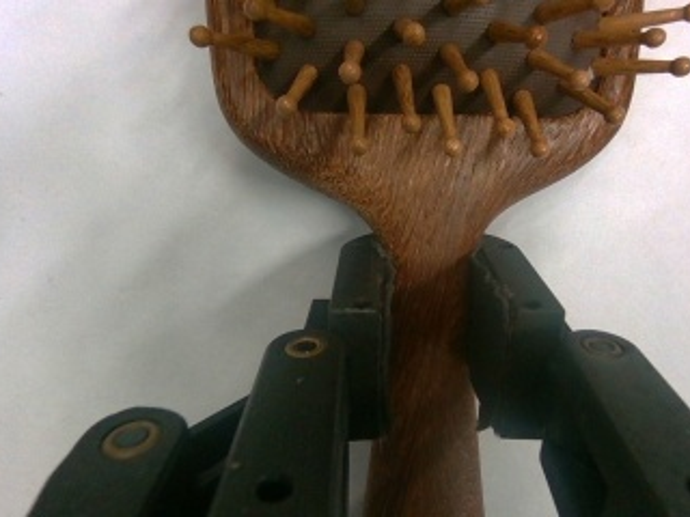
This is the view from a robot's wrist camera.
[request] Let me know the depth of the hairbrush at pixel <432, 162>.
A: 0.08 m
B: 0.43 m
C: 0.14 m
D: 0.25 m
[reply] A: 0.08 m
[request] the camera and the spot at pixel <665, 218> less than 0.25 m apart?
A: Yes
B: No
[reply] A: Yes
[request] I want the one farther from the camera, the spot at pixel <466, 126> or the spot at pixel <635, 162>.
A: the spot at pixel <635, 162>
B: the spot at pixel <466, 126>
[reply] A: the spot at pixel <635, 162>
[request] What's the camera's distance to the spot at pixel <190, 102>?
A: 0.10 m
B: 0.22 m
C: 0.46 m
[reply] A: 0.10 m
[request] Estimate the extra distance from the camera to the spot at pixel <419, 418> compared with the spot at pixel <647, 393>.
[reply] 0.03 m
[request] Depth reading at the spot at pixel <192, 186>?
A: 0.07 m
B: 0.11 m
C: 0.05 m
D: 0.03 m
[reply] B: 0.11 m
